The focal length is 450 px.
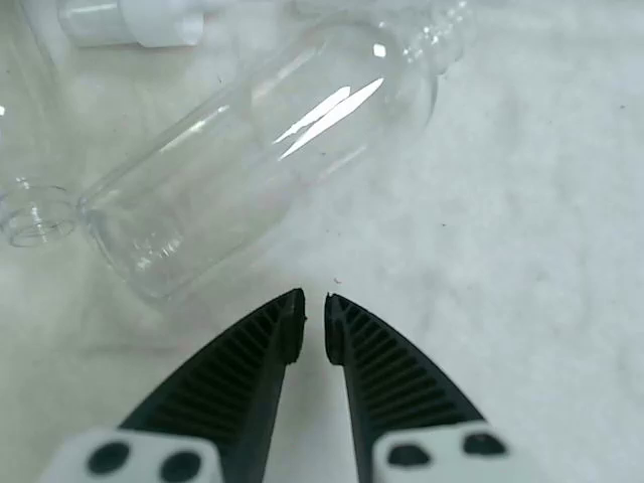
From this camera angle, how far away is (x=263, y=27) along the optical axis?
7.65 inches

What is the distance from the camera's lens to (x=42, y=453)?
0.605 ft

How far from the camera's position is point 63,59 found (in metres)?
0.195

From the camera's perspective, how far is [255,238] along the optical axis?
0.629 ft

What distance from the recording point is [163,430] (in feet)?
0.270

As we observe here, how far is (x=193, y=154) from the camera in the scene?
0.191m

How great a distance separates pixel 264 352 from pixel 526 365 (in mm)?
121

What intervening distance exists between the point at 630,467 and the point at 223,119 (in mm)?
213

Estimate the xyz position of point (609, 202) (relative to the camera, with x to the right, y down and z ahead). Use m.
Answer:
(0.115, -0.016, 0.187)

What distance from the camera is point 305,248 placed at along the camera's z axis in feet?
0.625

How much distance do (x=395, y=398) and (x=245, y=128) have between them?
0.444ft

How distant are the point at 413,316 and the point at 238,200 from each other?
86mm

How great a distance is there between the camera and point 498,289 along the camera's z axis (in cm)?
18.4

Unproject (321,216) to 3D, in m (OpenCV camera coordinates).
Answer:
(-0.004, -0.011, 0.192)

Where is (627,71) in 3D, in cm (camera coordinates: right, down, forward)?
(12.6, -7.2, 19.2)

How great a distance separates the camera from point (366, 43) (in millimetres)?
193

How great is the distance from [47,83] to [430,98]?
16.3 cm

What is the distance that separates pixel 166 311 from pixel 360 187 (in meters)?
0.097
